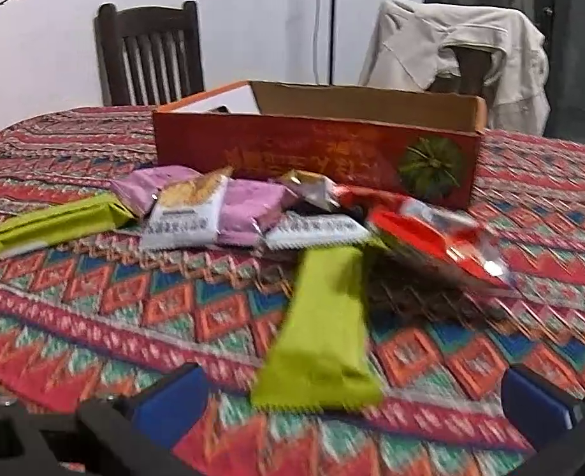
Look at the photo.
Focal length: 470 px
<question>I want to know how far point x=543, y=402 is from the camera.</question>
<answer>9.6 cm</answer>
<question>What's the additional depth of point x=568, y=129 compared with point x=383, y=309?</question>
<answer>163.3 cm</answer>
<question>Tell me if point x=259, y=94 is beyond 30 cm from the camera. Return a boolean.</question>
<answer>true</answer>
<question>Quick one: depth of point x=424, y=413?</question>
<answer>18.9 cm</answer>
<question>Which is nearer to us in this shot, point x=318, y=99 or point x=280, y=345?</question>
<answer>point x=280, y=345</answer>
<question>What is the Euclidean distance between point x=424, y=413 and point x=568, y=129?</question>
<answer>217.1 cm</answer>
